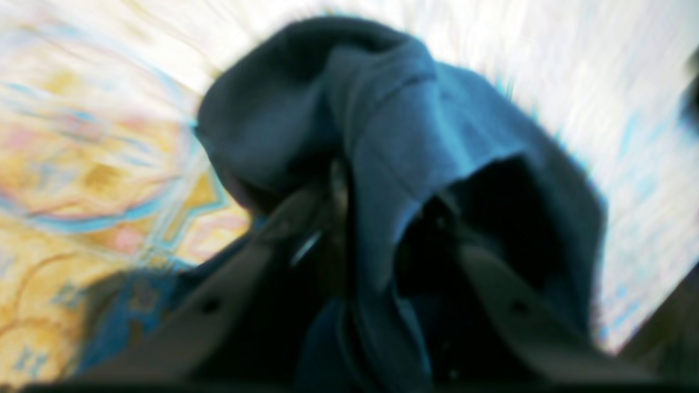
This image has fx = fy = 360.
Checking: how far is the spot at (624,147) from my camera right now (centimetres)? It's 37.0cm away.
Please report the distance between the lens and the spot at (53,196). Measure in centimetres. Around 15.4cm.
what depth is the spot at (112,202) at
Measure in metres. Somewhere near 0.162m.
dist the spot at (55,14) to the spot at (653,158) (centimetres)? The distance is about 54.1cm.
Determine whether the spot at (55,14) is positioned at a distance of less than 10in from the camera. yep
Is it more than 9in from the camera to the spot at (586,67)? yep
